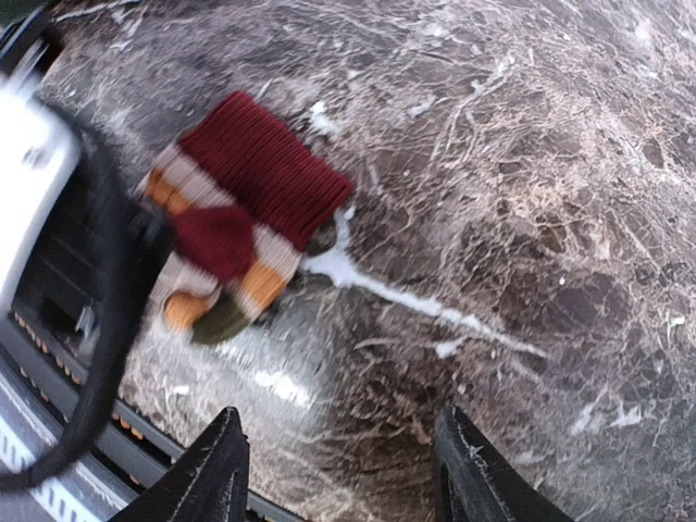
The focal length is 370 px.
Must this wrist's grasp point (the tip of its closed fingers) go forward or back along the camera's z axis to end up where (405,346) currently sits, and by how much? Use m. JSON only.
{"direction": "forward", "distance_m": 0.056}

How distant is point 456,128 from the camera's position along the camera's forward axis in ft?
0.516

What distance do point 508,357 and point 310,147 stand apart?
12.7 cm

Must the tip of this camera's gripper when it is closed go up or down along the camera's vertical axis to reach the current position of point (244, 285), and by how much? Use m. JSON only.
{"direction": "up", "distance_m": 0.042}

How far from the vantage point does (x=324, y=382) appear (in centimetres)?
15.2

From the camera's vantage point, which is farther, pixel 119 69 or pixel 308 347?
pixel 119 69

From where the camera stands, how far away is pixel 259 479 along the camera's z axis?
0.150 m

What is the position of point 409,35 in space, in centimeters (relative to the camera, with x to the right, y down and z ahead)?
(3.7, -11.6, 16.6)

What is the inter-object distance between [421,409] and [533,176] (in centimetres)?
11.4

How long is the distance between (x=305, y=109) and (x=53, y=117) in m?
0.129

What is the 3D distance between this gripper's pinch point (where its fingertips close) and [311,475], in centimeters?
7.1

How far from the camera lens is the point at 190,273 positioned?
124 mm

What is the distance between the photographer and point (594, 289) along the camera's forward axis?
0.141m

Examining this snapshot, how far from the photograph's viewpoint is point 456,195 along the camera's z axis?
6.06 inches

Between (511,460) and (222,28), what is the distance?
0.270 metres

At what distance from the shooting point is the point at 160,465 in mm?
156

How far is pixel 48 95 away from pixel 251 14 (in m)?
0.166

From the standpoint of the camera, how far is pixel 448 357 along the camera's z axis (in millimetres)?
147

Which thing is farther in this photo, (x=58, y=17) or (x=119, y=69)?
(x=58, y=17)

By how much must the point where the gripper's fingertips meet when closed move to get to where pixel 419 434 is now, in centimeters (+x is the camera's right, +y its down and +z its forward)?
(3.4, 2.2, 5.1)

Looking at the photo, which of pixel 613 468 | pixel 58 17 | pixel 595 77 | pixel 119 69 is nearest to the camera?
pixel 613 468

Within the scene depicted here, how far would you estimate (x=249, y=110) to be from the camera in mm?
153

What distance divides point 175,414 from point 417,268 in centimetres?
13.3

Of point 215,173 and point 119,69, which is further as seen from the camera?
point 119,69

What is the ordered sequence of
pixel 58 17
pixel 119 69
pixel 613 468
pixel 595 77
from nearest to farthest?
pixel 613 468
pixel 595 77
pixel 119 69
pixel 58 17

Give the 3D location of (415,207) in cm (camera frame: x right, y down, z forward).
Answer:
(3.3, -2.3, 15.6)

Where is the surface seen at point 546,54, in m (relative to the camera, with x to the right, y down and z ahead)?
(0.111, -0.109, 0.156)
